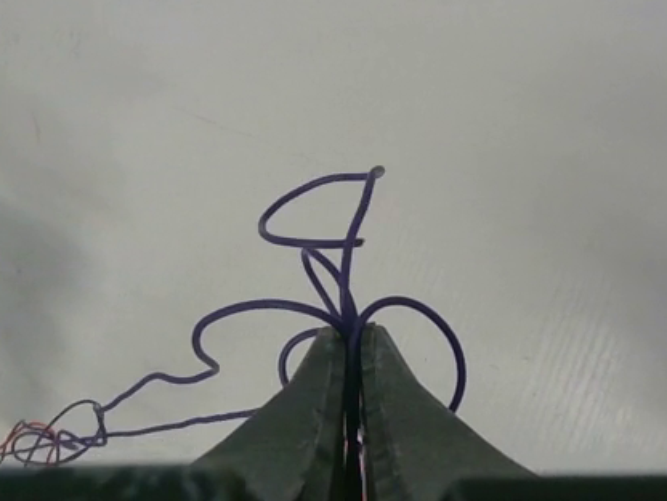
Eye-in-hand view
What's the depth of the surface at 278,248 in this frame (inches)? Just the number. 18.1
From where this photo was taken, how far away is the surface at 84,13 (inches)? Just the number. 22.8
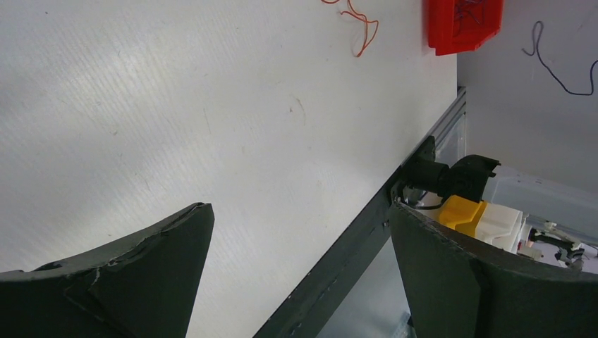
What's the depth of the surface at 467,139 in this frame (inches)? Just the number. 33.6
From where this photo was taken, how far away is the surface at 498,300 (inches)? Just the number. 2.6
